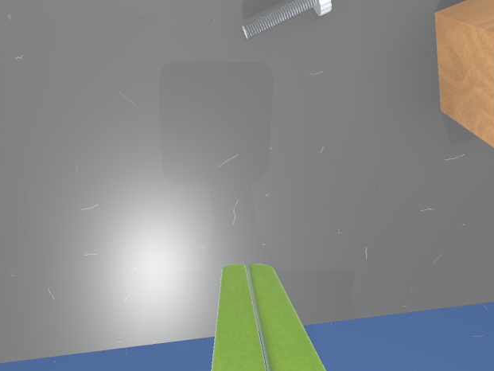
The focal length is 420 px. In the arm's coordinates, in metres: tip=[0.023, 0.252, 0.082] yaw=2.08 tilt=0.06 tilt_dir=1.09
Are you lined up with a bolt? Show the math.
Bolt: pixel (285, 13)
Spot straight below the gripper: (208, 100)
Offset right in the picture ≈ 0.029 m
Offset up in the picture ≈ 0.040 m
Picture right, in the arm's axes = (cos(yaw), sin(yaw)) = (cos(2.08), sin(2.08)) = (-0.487, 0.873)
Picture up, in the arm's axes = (-sin(yaw), cos(yaw)) = (-0.873, -0.487)
Move = offset right × picture right + offset up × picture up = 0.029 × (-0.487, 0.873) + 0.040 × (-0.873, -0.487) = (-0.049, 0.006) m
New position = tip + move = (0.023, 0.252) + (-0.049, 0.006) = (-0.026, 0.258) m
Length of the move = √((-0.049)² + 0.006²) = 0.049 m
Lined up (within 0.02 m)? 0.049 ≥ 0.02, so no
